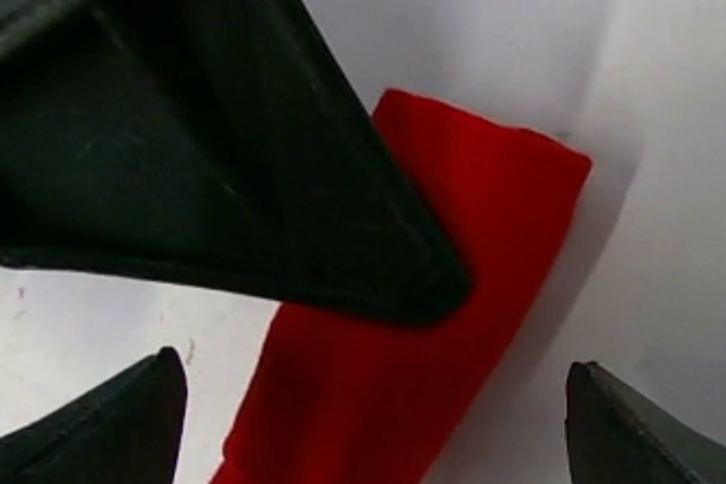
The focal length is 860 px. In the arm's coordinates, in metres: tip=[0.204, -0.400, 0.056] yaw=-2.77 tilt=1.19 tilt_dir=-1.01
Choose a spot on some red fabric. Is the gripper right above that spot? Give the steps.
Red fabric: at (354, 404)
Going straight down, the gripper lands at: (390, 384)
Error right in the picture ≈ -0.007 m
Error up in the picture ≈ -0.004 m
Picture right, in the arm's axes = (cos(yaw), sin(yaw)) = (cos(-2.77), sin(-2.77)) = (-0.932, -0.363)
Picture up, in the arm's axes = (-sin(yaw), cos(yaw)) = (0.363, -0.932)
Move = error right × picture right + error up × picture up = -0.007 × (-0.932, -0.363) + (-0.004) × (0.363, -0.932) = (0.005, 0.006) m
Goal = tip + move = (0.204, -0.400) + (0.005, 0.006) = (0.209, -0.394) m
Distance to move = √(0.005² + 0.006²) = 0.008 m
Lined up (within 0.02 m)? 0.008 < 0.02, so yes
